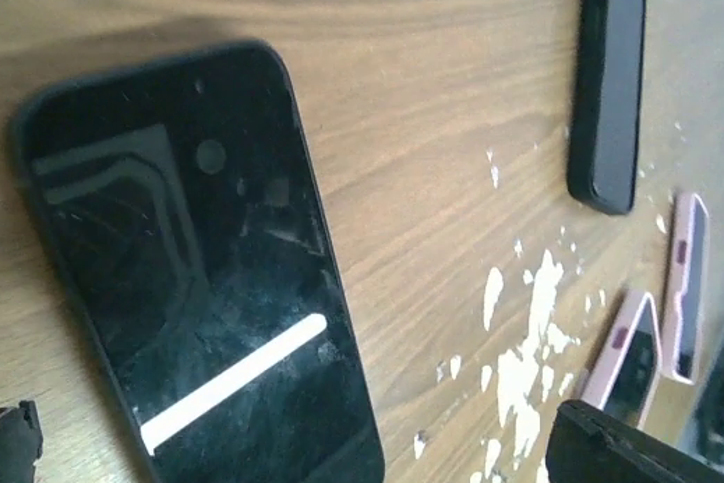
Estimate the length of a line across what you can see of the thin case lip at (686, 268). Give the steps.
True span: about 15.1 cm
Endpoints: (677, 381), (692, 193)
Span in the image = sqrt((692 - 677)^2 + (381 - 193)^2) = 189 px
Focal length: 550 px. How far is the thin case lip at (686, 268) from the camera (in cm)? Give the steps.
Depth = focal length * true span / span in the image = 550 * 15.1 / 189 = 43.9 cm
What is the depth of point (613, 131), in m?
0.306
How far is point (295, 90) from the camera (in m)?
0.157
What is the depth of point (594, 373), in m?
0.320
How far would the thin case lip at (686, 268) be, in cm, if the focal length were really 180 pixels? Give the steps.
Depth = focal length * true span / span in the image = 180 * 15.1 / 189 = 14.4 cm
